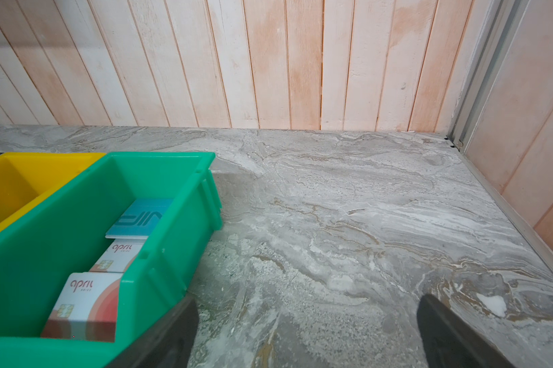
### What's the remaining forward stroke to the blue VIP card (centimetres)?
Approximately 13.6 centimetres.

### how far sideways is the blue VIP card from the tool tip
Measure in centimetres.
I'd say 17.9 centimetres left.

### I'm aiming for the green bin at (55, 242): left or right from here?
Easy: left.

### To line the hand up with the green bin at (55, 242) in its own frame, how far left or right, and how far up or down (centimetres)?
Move the gripper 20.7 centimetres left and 4.1 centimetres down.

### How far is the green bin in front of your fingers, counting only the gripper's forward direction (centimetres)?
Around 8.5 centimetres forward.

